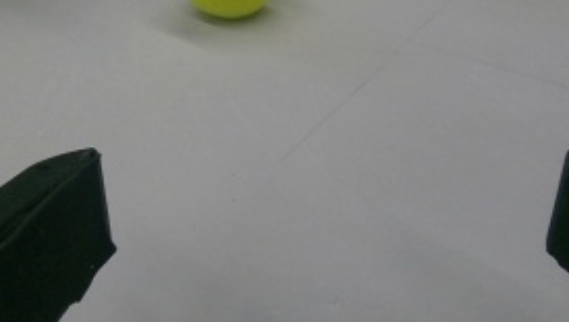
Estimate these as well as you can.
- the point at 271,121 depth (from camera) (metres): 0.21
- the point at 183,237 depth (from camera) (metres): 0.16
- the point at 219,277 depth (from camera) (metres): 0.15
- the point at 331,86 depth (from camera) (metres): 0.24
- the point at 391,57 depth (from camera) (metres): 0.26
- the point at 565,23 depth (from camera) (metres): 0.29
